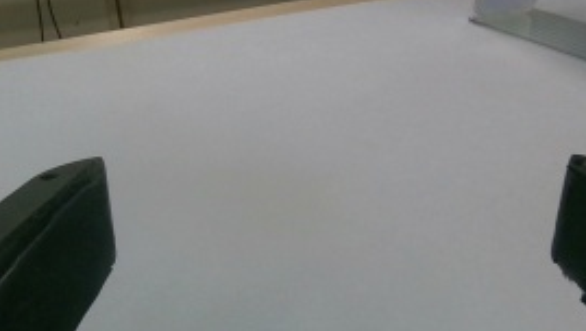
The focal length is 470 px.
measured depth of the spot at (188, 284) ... 0.19 m
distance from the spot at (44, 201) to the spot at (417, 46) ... 0.38 m
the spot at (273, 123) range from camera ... 0.30 m
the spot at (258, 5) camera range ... 1.71 m
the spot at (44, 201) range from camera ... 0.07 m
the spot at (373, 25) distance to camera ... 0.45 m
